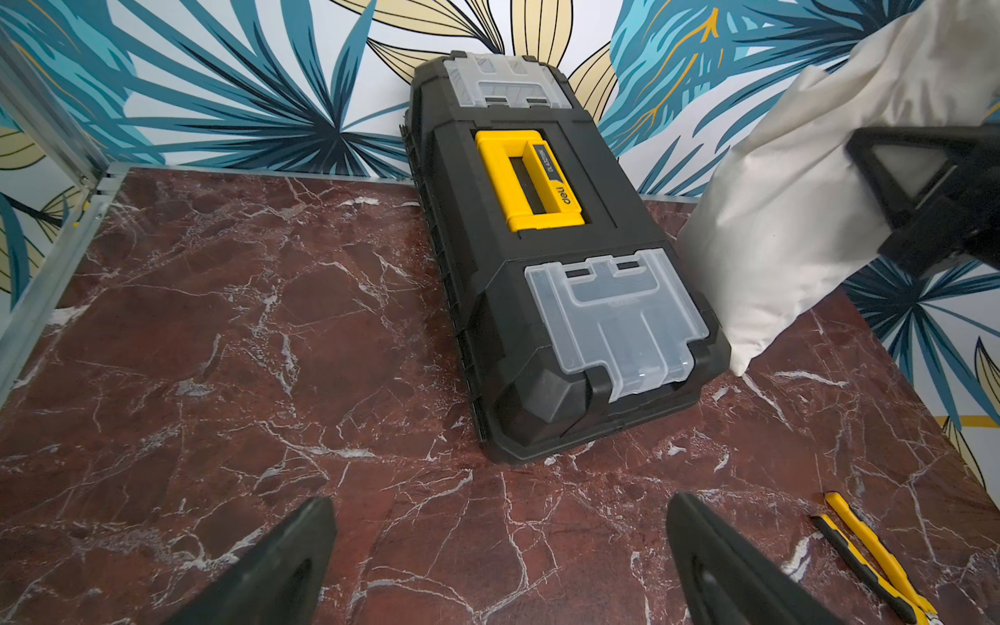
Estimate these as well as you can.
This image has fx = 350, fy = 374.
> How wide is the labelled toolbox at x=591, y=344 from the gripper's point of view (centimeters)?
20.1 cm
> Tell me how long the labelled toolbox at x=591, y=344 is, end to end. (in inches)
15.8 in
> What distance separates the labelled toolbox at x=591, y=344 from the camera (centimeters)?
24.2 cm
